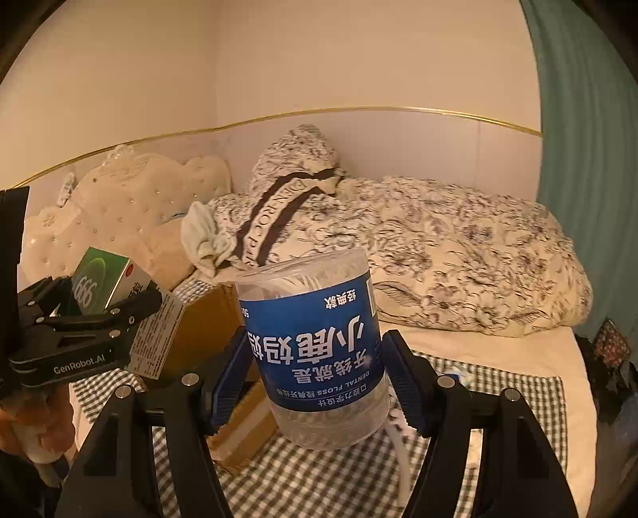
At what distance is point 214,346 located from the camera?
0.462 meters

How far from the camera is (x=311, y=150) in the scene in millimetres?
910

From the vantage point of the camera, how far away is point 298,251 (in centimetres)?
60.5

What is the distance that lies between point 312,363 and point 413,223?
625mm

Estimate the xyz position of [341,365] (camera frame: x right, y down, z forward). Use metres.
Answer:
(0.009, 0.042, 0.091)

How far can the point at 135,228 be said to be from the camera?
1.141 m

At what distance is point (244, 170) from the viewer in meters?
1.638

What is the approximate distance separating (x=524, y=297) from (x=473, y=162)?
75.2 centimetres

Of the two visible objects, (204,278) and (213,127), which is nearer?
(204,278)

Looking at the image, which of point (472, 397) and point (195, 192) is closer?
point (472, 397)

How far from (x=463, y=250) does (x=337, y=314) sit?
0.590 metres

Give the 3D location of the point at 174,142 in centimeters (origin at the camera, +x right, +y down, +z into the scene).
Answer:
(-97.9, -80.5, 132.9)

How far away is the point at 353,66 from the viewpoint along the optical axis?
3.248ft

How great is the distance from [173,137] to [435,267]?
1710mm

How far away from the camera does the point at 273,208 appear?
65.4cm

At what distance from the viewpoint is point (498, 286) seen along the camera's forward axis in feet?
1.508

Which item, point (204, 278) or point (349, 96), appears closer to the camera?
point (204, 278)

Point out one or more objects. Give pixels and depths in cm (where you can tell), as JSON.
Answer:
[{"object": "brown cardboard box", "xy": [207, 331], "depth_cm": 44.4}, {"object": "upside-down clear dental floss jar", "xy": [315, 347]}, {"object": "white cable", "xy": [400, 454]}, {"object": "gingham cloth", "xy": [319, 478], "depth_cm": 24.7}, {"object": "green box", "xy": [99, 284]}]
